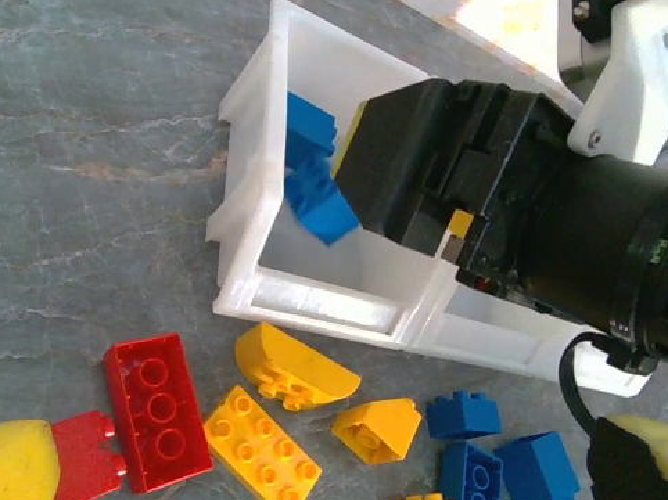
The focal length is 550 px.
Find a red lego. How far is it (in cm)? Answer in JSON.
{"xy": [162, 439], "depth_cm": 24.0}
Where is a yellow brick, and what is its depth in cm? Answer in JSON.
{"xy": [261, 456], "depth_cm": 26.7}
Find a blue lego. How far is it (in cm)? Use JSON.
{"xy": [538, 471], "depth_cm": 33.9}
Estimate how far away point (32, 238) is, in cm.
26.1
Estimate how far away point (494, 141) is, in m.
0.17
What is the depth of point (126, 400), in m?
0.23
